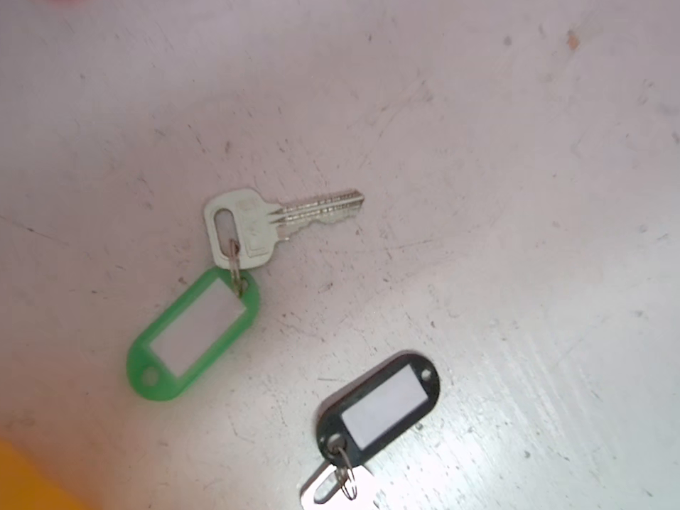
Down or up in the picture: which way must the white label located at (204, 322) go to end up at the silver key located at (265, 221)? up
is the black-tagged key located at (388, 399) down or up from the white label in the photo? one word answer down
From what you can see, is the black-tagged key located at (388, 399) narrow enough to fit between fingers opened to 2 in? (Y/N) Y
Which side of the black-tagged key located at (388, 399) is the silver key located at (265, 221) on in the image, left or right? left
